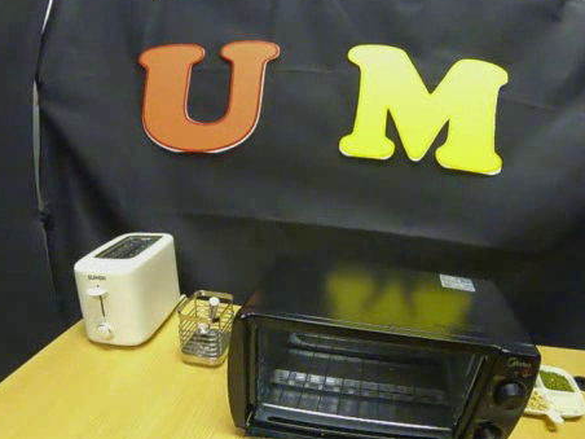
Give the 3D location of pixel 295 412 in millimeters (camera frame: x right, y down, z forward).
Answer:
(2, 243, 415)

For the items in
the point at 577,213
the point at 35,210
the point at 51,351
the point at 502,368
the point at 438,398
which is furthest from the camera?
the point at 35,210

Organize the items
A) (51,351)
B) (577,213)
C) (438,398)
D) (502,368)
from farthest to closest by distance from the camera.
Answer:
(577,213) > (51,351) > (438,398) > (502,368)

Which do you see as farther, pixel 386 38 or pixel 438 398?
pixel 386 38

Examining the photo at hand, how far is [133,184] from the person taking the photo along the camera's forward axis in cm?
86.1

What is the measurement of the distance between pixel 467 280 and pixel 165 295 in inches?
19.81

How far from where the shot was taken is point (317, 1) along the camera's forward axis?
0.764 metres

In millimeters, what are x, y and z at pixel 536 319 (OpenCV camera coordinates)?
(527, 217, 755)

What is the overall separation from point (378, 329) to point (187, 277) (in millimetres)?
601

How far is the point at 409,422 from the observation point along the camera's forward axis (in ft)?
1.288

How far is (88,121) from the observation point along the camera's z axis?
32.99 inches

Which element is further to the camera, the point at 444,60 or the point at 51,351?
the point at 444,60

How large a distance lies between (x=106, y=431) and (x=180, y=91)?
732mm

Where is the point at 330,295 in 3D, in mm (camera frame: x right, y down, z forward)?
(41, 93, 438)

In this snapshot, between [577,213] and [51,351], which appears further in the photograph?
[577,213]

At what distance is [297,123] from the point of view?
81.3 centimetres

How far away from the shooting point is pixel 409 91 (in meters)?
0.776

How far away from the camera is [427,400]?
427 mm

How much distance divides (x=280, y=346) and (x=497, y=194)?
56.1cm

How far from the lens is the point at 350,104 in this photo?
0.797 metres

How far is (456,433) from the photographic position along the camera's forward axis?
36.4cm

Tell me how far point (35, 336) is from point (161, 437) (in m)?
0.680

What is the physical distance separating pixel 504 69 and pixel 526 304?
0.573 meters
